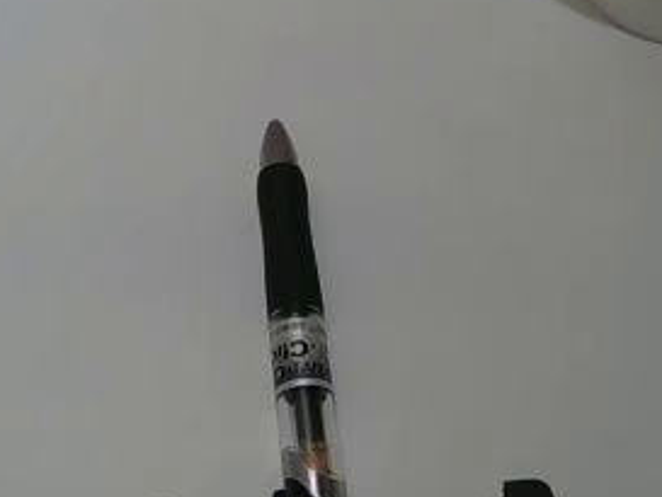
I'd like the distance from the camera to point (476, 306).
~0.208m.
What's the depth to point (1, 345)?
~0.196m.
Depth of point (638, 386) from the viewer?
~0.201m.
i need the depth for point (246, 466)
~0.191m.
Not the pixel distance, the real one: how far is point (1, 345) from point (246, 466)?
~0.057m.
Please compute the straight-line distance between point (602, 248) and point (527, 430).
~0.048m.
